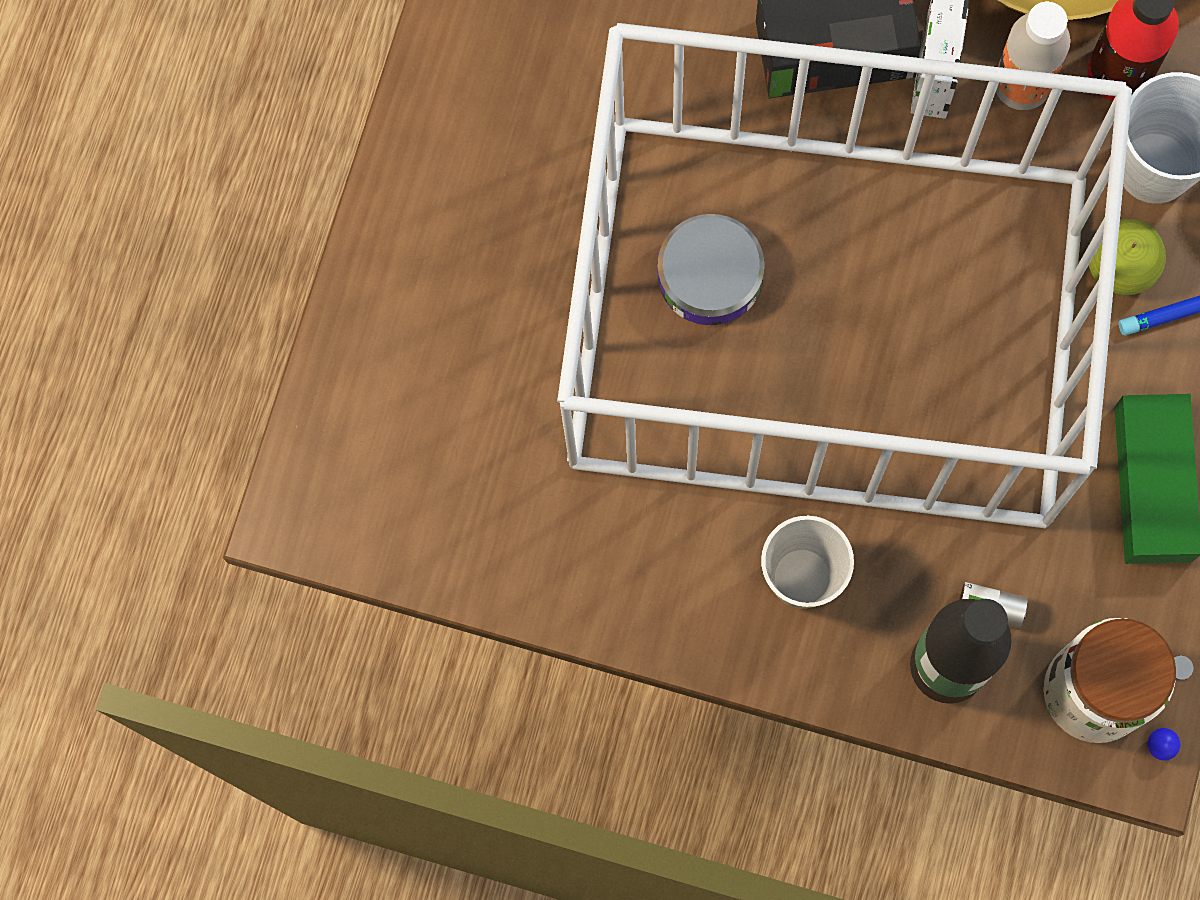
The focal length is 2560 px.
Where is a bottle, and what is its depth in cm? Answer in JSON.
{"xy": [961, 650], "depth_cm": 182.3}
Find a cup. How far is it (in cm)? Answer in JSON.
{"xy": [1163, 138], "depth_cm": 208.1}
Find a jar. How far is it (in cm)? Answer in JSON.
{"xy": [1110, 680], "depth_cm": 186.1}
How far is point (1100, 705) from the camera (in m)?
1.857
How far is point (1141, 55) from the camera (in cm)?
199.1
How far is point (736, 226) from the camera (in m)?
2.040
